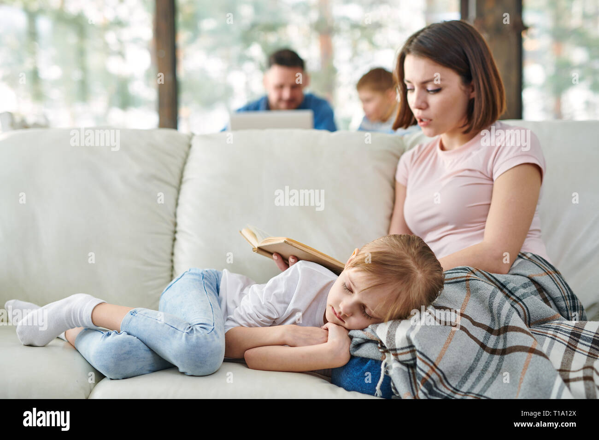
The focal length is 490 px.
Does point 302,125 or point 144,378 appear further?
point 302,125

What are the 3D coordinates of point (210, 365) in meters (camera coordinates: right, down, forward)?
(-0.19, 0.31, 1.06)

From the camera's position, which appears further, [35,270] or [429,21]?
[429,21]

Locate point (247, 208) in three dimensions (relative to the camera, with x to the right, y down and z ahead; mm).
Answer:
(-166, -38, 1578)

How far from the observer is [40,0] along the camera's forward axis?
3.77m

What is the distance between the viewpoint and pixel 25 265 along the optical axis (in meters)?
1.52

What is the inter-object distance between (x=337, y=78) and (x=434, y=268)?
2997 millimetres

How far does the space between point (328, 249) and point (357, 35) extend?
2751 millimetres

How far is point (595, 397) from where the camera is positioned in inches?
37.1

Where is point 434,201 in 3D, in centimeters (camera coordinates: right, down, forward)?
(40, -6, 145)

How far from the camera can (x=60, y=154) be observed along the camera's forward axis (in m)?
1.62

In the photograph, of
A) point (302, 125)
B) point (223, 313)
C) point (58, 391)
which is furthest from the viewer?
point (302, 125)

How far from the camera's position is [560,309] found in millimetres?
1219

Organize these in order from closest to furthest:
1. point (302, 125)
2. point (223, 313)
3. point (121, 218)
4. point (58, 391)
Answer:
point (58, 391) → point (223, 313) → point (121, 218) → point (302, 125)

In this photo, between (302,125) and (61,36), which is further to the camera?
(61,36)

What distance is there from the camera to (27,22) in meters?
3.74

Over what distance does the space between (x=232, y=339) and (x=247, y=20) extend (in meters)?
3.25

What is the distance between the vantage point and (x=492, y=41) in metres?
3.08

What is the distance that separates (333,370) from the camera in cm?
110

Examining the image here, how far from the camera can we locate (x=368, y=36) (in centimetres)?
378

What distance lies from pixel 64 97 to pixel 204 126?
3.61ft

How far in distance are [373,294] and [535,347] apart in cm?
34

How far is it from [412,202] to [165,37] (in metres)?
3.01
